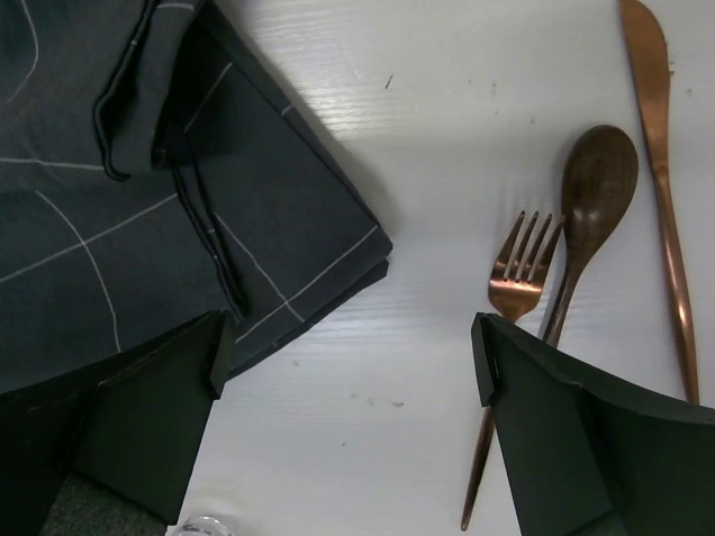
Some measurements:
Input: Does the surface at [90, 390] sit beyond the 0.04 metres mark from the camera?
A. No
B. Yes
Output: B
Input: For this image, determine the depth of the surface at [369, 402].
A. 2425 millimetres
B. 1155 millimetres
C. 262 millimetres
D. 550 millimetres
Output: C
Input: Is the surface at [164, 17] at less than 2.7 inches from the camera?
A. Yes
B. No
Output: B
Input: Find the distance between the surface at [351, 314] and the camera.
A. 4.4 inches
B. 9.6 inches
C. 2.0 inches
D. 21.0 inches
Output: B
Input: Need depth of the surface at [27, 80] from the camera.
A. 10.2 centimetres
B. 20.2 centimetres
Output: B
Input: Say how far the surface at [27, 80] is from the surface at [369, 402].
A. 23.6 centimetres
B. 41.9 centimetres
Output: A
